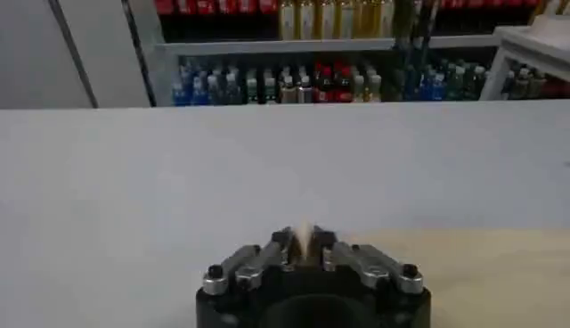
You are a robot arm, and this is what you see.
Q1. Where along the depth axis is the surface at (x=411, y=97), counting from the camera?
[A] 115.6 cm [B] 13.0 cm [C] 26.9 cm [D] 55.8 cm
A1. A

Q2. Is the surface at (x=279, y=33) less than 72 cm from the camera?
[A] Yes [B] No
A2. B

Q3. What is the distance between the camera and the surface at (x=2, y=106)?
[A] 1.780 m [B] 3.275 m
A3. A

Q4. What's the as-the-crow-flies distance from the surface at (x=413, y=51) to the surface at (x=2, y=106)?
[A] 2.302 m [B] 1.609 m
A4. A

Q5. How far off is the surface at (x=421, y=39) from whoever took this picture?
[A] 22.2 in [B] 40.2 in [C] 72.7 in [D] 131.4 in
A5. B

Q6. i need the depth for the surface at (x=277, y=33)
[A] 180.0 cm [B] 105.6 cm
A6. B

